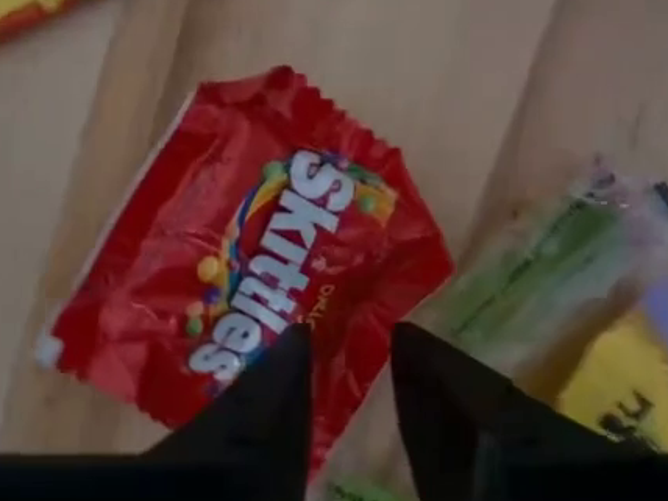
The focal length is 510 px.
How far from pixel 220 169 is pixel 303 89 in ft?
0.075

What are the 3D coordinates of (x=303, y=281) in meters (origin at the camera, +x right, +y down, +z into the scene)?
(-0.006, 0.006, 0.099)

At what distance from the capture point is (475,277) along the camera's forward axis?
12.9cm

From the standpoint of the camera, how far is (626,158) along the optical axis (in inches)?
5.25

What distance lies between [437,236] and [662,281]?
7.6 cm

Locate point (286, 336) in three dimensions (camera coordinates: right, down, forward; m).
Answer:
(-0.009, 0.016, 0.096)

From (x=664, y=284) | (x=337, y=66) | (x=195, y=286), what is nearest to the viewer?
(x=195, y=286)

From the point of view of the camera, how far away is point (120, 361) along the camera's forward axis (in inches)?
3.83

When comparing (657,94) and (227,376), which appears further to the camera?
(657,94)

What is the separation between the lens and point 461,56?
0.123 m

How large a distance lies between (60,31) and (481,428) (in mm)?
112

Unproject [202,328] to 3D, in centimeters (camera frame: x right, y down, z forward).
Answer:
(-2.6, 1.5, 9.8)

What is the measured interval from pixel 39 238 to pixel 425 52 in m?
0.099

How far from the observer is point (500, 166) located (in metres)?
0.127

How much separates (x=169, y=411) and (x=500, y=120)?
0.101 meters

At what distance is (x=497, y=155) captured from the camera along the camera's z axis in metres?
0.127

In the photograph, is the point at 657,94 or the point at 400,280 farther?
the point at 657,94

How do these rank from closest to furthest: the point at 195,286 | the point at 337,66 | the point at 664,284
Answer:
the point at 195,286
the point at 337,66
the point at 664,284

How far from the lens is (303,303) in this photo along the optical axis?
0.326 ft

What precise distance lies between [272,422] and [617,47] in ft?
0.409

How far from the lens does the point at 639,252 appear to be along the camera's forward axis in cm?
13.7

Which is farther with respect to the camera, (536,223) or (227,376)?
(536,223)

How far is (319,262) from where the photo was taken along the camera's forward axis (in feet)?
0.326
